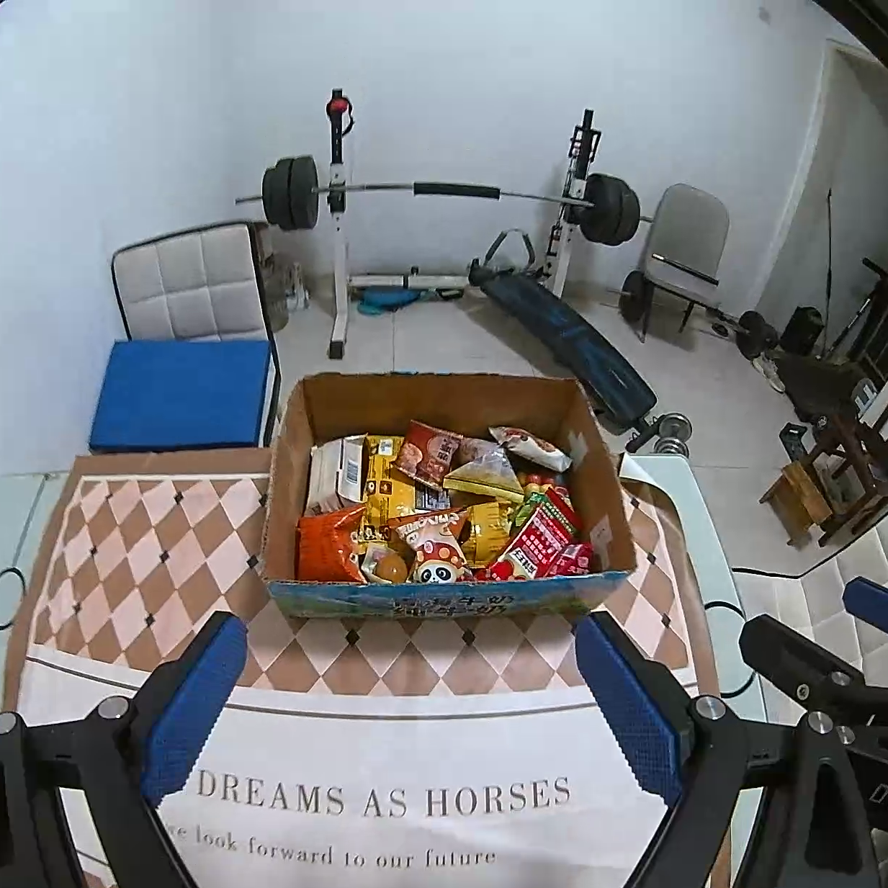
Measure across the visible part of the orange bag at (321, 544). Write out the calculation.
Physical span: about 5.9 cm
Opposite edges: (297, 545), (356, 543)
Apparent span = sqrt((356 - 297)^2 + (545 - 543)^2) = 59 px
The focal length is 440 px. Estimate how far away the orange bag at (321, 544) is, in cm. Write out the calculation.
Distance = focal length * physical span / apparent span = 440 * 5.9 / 59 = 44.0 cm
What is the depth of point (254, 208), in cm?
156.8
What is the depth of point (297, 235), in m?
1.790
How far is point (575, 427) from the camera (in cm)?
50.0
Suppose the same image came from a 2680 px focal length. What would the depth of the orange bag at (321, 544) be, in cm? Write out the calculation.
Distance = focal length * physical span / apparent span = 2680 * 5.9 / 59 = 268.0 cm
